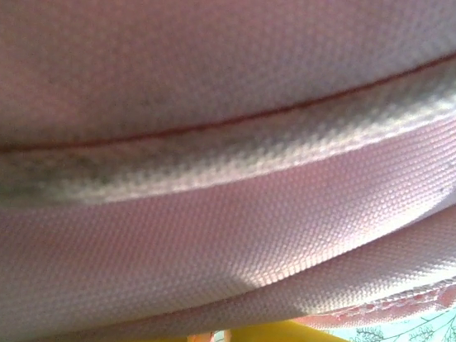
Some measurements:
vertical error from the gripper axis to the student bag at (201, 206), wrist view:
5 cm up
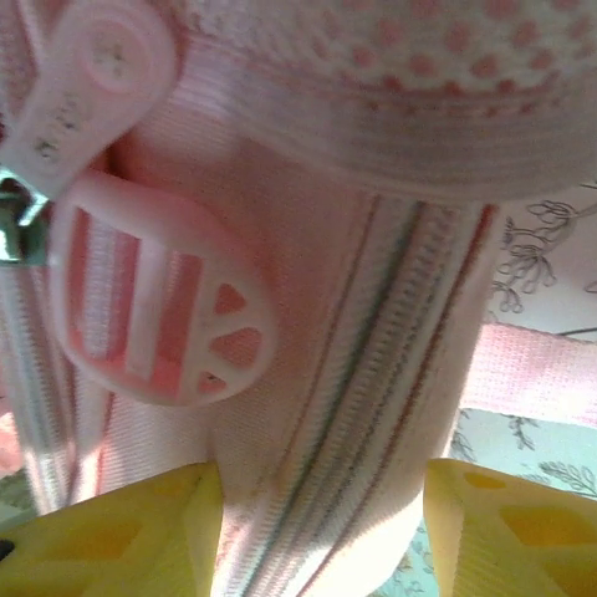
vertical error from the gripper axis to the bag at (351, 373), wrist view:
3 cm up
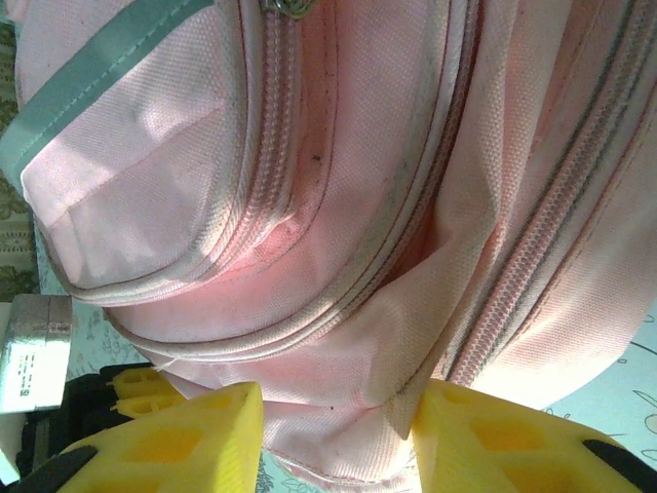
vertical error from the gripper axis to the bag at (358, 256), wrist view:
3 cm up
